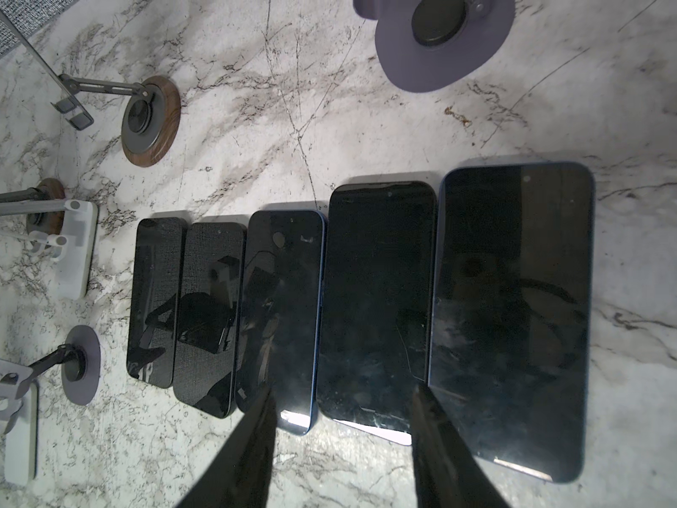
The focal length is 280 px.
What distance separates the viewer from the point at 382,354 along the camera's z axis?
176 mm

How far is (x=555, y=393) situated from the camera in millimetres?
141

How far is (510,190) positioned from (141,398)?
354 mm

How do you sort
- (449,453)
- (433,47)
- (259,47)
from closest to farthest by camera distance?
(449,453)
(433,47)
(259,47)

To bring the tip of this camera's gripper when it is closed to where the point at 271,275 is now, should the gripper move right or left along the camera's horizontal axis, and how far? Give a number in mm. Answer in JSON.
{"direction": "left", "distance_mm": 48}

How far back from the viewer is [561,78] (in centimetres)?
15.5

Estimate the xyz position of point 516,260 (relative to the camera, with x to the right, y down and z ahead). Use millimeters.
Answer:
(92, 3, 150)

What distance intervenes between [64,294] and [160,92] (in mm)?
258

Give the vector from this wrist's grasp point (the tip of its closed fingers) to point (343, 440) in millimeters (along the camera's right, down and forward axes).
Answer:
(6, 69, 97)

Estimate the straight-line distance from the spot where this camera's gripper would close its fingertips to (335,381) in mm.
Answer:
98

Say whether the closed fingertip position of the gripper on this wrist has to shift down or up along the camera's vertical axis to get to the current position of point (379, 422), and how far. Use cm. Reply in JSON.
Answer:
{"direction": "down", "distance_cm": 4.8}

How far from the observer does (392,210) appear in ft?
0.585

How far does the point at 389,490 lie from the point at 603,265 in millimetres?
167

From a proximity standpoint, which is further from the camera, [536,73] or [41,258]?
[41,258]

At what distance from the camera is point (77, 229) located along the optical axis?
334 mm

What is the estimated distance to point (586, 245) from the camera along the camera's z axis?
5.46 inches

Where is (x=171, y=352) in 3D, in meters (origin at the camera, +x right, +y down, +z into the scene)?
(-0.151, 0.083, 0.256)

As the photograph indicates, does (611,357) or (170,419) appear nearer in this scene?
(611,357)

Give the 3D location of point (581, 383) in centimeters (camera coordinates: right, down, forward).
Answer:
(11.3, 5.6, 13.8)

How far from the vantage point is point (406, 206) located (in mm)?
175

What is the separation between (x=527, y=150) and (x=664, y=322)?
0.097 metres

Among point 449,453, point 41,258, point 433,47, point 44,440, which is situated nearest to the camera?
point 449,453

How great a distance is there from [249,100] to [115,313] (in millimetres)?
258

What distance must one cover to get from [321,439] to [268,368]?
0.058 meters

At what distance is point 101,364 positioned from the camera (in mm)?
311

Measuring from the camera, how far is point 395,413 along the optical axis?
17.2 cm

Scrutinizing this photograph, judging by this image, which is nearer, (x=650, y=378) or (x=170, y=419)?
(x=650, y=378)
